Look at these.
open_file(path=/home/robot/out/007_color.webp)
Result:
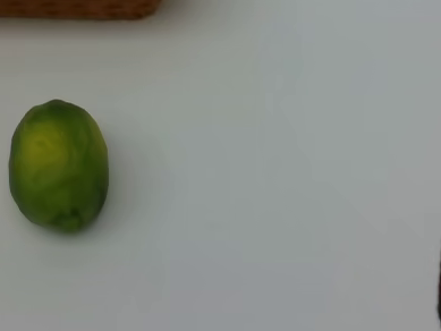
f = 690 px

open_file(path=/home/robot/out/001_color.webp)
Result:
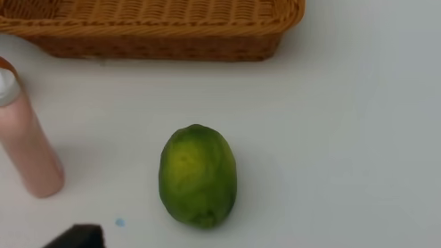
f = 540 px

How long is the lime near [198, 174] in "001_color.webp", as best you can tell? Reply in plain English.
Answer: Looks like 8.0 centimetres.
